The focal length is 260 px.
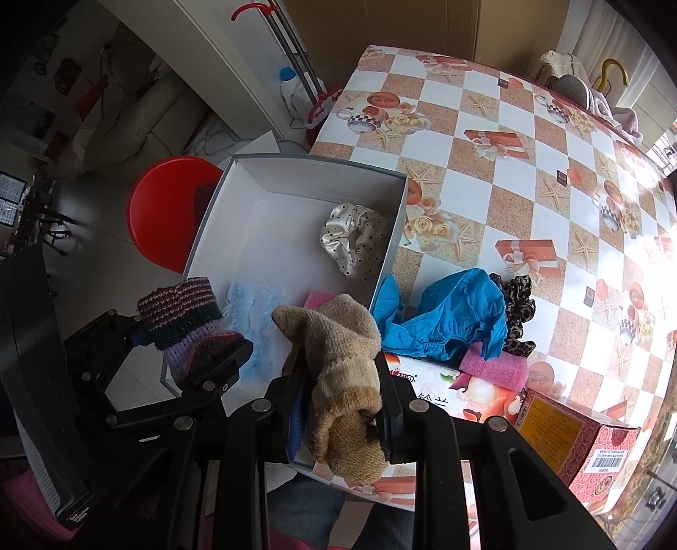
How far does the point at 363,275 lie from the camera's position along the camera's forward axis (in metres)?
0.300

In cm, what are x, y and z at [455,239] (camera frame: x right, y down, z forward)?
(13.9, -6.0, 29.0)

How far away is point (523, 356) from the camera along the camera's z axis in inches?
8.62

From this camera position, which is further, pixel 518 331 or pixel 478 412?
pixel 518 331

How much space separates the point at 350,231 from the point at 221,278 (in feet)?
0.587

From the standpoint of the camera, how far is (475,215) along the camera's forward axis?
0.287 metres

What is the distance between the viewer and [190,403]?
0.359ft

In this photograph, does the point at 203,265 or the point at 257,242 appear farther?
the point at 257,242

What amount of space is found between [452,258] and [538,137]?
272 millimetres

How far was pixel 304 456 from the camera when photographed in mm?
215

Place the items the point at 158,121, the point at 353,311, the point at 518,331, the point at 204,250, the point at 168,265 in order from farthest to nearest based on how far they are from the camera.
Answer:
1. the point at 158,121
2. the point at 168,265
3. the point at 204,250
4. the point at 518,331
5. the point at 353,311

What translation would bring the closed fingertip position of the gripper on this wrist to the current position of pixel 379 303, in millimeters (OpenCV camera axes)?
(33, -24, 98)

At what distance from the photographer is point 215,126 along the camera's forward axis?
45.22 inches

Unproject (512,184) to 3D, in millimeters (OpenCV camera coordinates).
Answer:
(233, -142, 278)

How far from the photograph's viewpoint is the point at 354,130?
0.338m

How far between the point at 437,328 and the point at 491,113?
357 mm

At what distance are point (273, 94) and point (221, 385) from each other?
1.132 metres

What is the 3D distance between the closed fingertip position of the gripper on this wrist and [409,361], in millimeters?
119

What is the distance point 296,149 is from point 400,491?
1.174m

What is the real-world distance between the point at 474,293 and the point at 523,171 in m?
0.230

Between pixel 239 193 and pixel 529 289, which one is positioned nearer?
pixel 529 289

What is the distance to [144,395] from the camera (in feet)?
3.503

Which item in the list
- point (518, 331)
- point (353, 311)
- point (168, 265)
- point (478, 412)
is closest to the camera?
point (353, 311)

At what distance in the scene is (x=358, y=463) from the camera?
8.4 centimetres

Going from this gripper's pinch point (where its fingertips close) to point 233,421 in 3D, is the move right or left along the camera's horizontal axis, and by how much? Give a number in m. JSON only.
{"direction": "left", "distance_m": 0.034}

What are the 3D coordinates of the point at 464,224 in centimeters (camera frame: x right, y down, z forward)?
(15.2, -8.0, 29.0)

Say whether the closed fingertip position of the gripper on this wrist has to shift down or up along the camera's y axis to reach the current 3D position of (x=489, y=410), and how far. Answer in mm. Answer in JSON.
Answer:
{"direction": "down", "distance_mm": 78}
